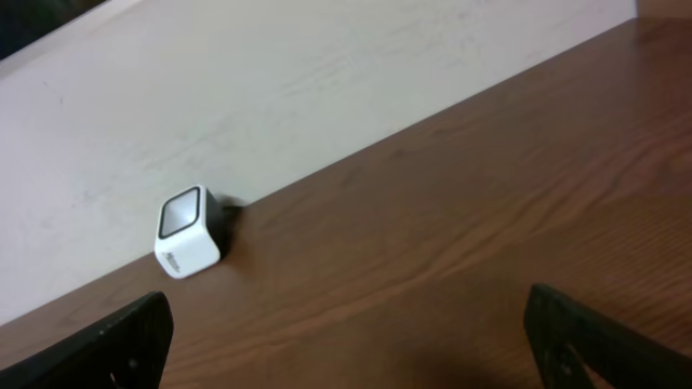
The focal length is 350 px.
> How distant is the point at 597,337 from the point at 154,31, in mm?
580 millimeters or so.
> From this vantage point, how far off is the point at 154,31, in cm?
Its depth is about 48.6 centimeters.
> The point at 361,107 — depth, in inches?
Roughly 22.9 inches from the viewpoint.
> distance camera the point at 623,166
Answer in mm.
Close to 332 millimeters.
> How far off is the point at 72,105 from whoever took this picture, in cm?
It's 51.9 centimeters away.
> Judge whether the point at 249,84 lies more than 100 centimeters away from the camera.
No.
